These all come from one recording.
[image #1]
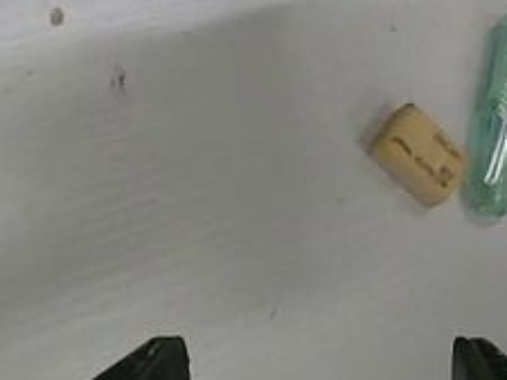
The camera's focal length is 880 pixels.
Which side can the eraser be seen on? right
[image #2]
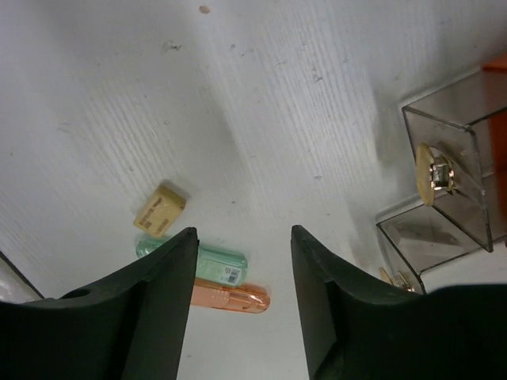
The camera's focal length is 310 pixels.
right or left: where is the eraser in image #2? left
